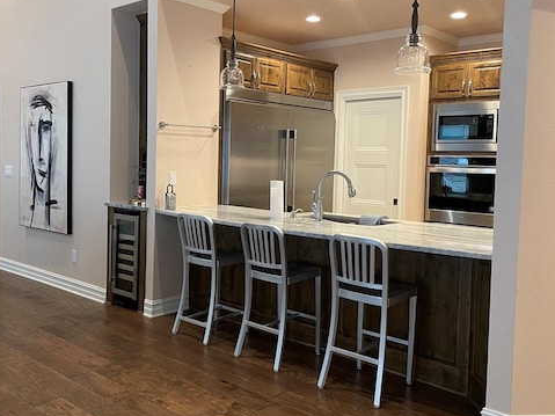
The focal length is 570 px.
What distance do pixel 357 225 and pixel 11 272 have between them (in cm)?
412

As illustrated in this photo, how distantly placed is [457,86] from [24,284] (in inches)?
185

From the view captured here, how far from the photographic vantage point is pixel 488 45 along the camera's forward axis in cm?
596

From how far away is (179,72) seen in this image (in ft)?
15.4

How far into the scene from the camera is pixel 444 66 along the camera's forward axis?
5.72 metres

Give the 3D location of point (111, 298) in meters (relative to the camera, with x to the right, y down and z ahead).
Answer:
(-1.47, 0.80, 5.05)

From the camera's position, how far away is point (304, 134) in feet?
19.8

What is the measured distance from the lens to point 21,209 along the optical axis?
234 inches

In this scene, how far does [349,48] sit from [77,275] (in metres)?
3.72

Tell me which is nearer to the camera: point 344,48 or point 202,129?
point 202,129

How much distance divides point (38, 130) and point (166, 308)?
7.67 ft

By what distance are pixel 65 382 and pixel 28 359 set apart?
0.50 meters

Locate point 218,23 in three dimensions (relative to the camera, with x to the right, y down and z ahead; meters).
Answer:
(-0.52, -1.62, 5.00)

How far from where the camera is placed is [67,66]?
5.29m

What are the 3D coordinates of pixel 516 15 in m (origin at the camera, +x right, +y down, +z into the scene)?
(1.08, -0.87, 2.65)

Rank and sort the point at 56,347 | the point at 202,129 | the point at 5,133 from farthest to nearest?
the point at 5,133, the point at 202,129, the point at 56,347

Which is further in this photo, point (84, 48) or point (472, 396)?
point (84, 48)

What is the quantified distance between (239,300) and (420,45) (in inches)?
91.4

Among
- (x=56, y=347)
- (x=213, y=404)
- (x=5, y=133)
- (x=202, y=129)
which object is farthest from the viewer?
(x=5, y=133)

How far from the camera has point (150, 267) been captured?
4.71m

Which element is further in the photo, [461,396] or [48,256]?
[48,256]

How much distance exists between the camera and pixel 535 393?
9.13 ft

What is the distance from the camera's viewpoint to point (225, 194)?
529 cm
